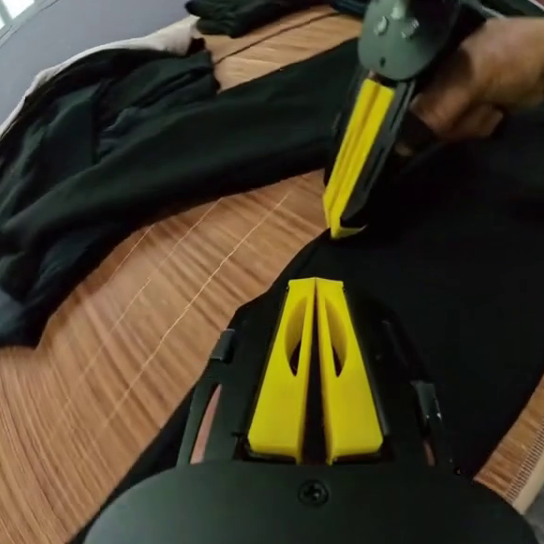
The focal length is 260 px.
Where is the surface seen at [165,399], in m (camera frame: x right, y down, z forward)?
(-0.134, 0.151, 0.288)

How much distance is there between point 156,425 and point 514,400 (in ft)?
1.303

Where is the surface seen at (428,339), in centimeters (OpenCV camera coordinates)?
(14.5, 6.3, 21.2)

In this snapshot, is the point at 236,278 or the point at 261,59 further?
the point at 261,59

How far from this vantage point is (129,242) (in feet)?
1.374

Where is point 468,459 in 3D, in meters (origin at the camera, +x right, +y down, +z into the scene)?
(0.173, 0.171, 0.156)

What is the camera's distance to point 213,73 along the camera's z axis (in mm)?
602

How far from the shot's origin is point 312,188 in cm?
35.8

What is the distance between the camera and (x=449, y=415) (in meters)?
0.178

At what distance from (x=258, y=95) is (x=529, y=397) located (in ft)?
2.034

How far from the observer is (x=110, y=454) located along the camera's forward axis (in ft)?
0.899

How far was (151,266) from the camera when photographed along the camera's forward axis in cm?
38.2

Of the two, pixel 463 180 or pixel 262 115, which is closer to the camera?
pixel 463 180

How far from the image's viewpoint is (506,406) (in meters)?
0.163

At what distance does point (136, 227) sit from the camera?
422 mm

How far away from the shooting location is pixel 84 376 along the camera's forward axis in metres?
0.336

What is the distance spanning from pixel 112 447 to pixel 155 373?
133 mm

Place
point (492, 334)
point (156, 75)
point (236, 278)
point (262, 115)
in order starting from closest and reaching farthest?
1. point (492, 334)
2. point (236, 278)
3. point (262, 115)
4. point (156, 75)

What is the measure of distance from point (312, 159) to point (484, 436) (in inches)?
15.68

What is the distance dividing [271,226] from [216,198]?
0.363ft

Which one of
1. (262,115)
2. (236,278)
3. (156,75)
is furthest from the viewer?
(156,75)

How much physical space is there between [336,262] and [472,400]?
0.651 feet

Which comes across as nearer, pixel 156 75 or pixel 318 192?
pixel 318 192
